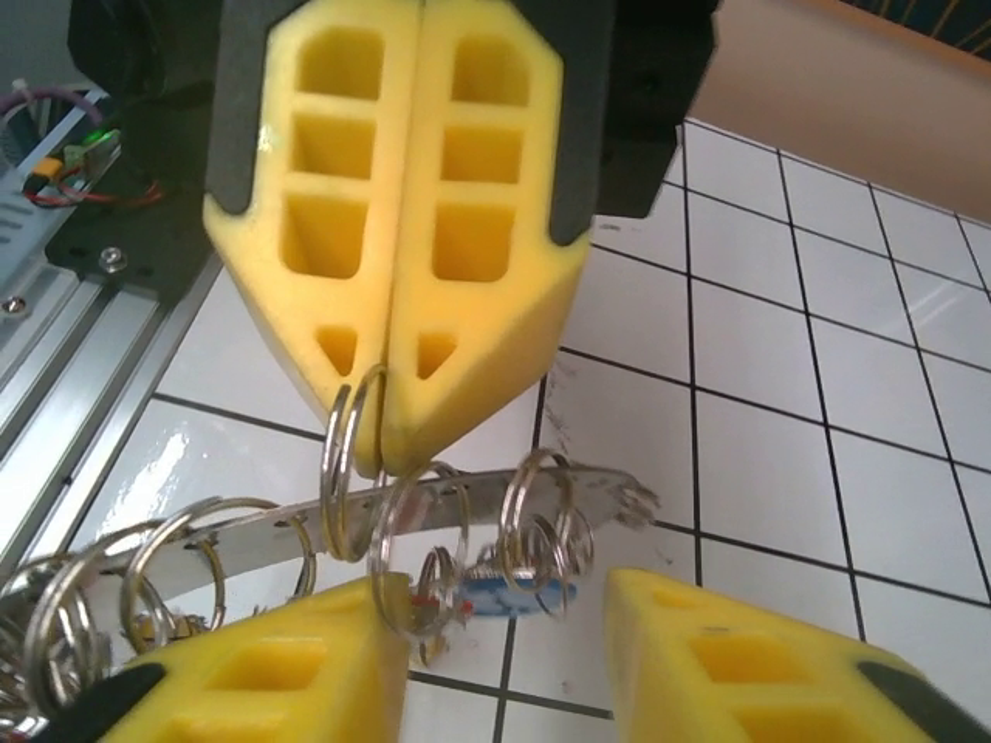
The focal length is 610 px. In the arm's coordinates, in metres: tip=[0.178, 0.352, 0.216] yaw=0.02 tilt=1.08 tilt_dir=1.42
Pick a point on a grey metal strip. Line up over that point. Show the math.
Grey metal strip: pixel (483, 493)
Spot straight below the gripper: (363, 721)
Gap right in the picture ≈ -0.005 m (as if seen from straight overhead; perspective puts the point's pixel right of the landing spot)
Gap up in the picture ≈ 0.017 m
Picture right, in the arm's axes = (cos(yaw), sin(yaw)) = (cos(0.02), sin(0.02)) = (1.000, 0.020)
Picture up, in the arm's axes = (-sin(yaw), cos(yaw)) = (-0.020, 1.000)
Move = gap right × picture right + gap up × picture up = -0.005 × (1.000, 0.020) + 0.017 × (-0.020, 1.000) = (-0.005, 0.017) m
Goal = tip + move = (0.178, 0.352) + (-0.005, 0.017) = (0.173, 0.369) m
Distance to move = √((-0.005)² + 0.017²) = 0.018 m
Lined up before the move (within 0.02 m)? 0.018 < 0.02, so yes
